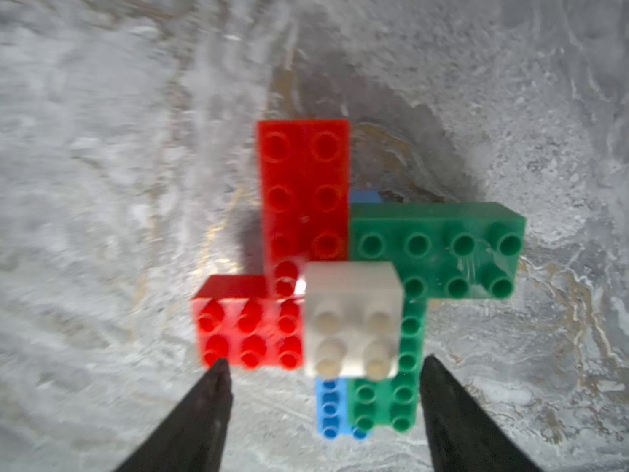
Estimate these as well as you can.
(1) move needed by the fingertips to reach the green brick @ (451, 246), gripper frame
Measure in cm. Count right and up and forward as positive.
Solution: [+4.4, +3.2, +2.4]
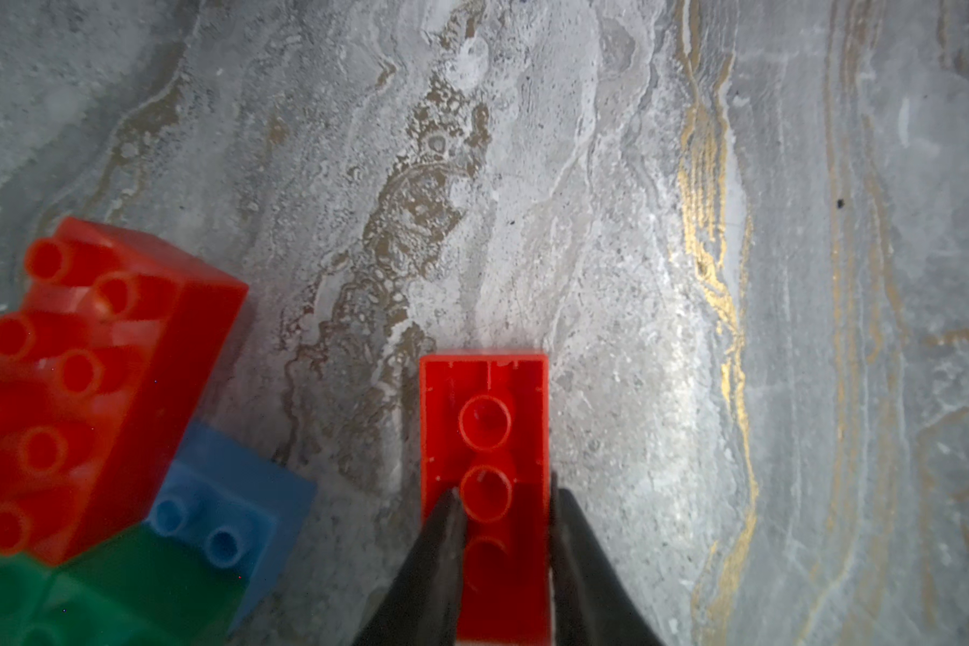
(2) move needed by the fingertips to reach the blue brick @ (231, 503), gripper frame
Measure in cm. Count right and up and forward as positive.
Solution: [-7.1, +0.3, -0.1]
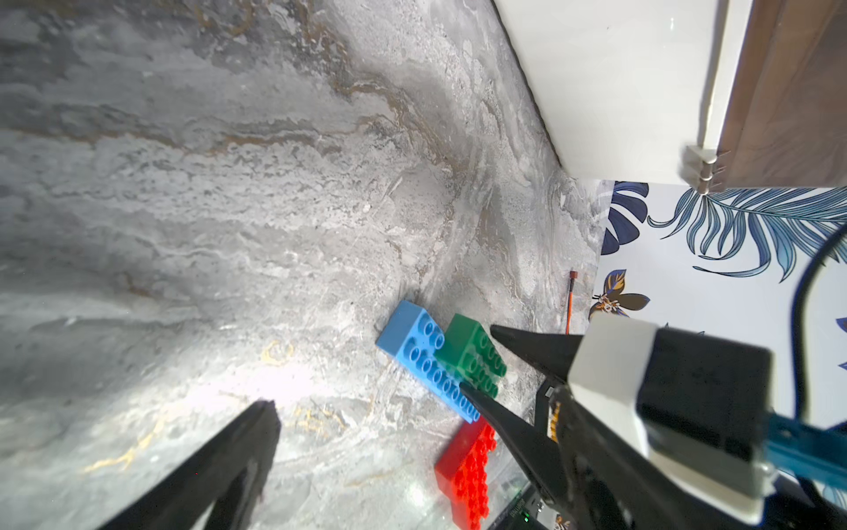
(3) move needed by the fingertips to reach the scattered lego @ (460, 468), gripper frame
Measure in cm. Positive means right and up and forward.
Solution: [+3.6, -17.5, +8.2]
